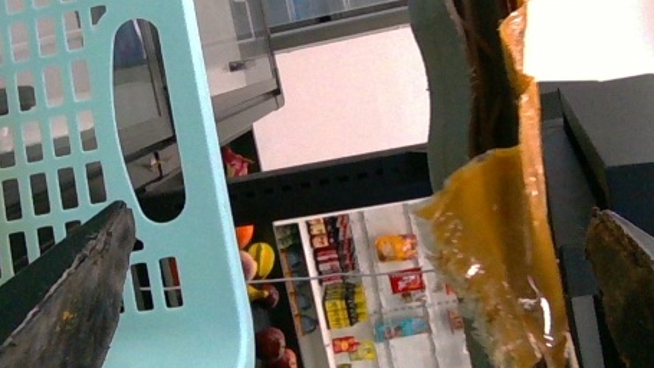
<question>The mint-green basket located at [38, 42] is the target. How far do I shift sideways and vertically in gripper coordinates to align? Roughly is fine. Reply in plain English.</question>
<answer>The sideways and vertical offset from the gripper's axis to the mint-green basket located at [38, 42] is 6 inches to the left and 2 inches down.</answer>
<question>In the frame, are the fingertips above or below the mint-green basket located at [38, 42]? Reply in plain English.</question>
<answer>In the frame, the fingertips are below the mint-green basket located at [38, 42].</answer>
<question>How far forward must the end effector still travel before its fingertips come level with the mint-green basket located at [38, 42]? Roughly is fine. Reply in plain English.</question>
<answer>Moving straight along its axis, the tool tip reaches the level of the mint-green basket located at [38, 42] after 8 inches.</answer>
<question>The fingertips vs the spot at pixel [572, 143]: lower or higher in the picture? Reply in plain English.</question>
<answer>The fingertips are lower in the picture.</answer>
